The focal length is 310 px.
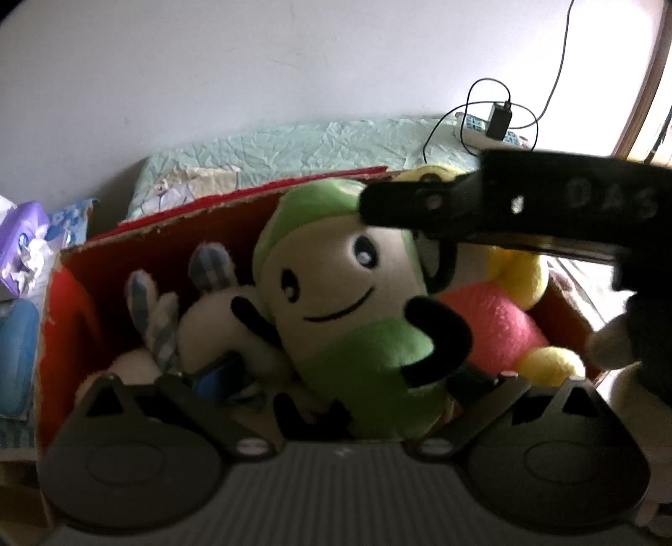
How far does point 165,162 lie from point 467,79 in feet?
2.07

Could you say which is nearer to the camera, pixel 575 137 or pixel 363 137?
pixel 363 137

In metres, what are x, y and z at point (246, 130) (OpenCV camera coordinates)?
(-0.184, -0.271, 0.504)

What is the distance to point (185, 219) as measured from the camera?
17.0 cm

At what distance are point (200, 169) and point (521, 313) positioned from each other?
44.6 cm

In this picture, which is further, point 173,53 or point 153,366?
point 173,53

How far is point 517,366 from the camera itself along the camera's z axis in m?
0.14

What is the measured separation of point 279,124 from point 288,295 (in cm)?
50.7

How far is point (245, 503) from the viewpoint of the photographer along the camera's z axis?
4.1cm

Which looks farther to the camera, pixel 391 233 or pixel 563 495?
pixel 391 233

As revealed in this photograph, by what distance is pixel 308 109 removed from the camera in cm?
51.7

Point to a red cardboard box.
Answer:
[67, 303]

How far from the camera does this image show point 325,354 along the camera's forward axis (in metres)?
0.11

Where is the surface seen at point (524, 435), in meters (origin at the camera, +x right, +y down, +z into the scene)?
(0.041, 0.036, 0.057)

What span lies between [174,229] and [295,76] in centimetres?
43.3

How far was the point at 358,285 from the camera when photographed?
0.12m

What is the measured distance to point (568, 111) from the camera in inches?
27.58

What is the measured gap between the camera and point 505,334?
0.14 m
